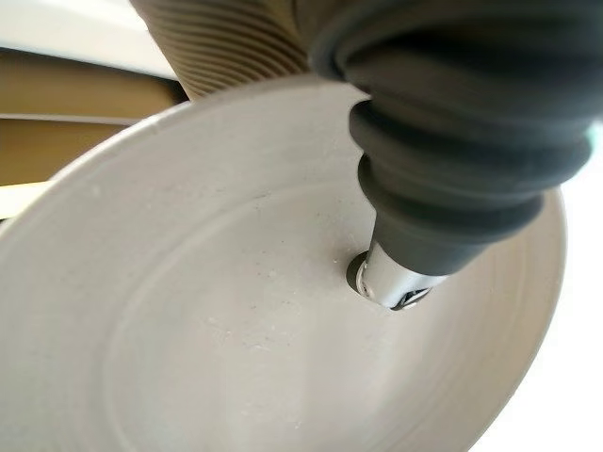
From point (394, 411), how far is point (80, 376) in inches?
6.01

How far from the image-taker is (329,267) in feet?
0.42

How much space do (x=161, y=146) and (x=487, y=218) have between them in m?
0.08

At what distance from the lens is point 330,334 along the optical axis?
14.6 cm

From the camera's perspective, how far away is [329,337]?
5.78 inches

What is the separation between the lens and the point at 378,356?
0.527ft

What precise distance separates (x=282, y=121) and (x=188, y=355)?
0.326 ft

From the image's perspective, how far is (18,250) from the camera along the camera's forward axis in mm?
74

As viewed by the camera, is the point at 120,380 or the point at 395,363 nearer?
the point at 120,380

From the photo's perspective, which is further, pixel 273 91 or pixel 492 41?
pixel 273 91

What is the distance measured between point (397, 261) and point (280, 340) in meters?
0.07

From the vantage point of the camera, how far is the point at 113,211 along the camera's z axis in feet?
0.27

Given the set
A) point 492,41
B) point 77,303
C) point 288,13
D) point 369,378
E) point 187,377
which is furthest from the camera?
point 369,378

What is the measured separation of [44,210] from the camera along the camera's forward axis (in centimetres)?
7.4

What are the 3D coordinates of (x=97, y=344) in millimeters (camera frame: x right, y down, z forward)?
(-72, 35, 101)

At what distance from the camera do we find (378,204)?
76mm

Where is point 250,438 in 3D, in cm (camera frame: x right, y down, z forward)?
(-2.8, 9.4, 14.3)

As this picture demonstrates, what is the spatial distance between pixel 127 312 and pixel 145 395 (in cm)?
3.9

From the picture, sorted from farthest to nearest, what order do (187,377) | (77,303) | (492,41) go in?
(187,377) → (77,303) → (492,41)

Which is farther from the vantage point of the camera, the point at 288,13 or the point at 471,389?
the point at 471,389

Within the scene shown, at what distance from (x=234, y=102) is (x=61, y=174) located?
4.6cm

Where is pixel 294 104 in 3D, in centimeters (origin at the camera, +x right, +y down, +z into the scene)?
(-0.4, -3.9, 8.3)

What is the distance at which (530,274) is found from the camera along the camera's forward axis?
5.69 inches
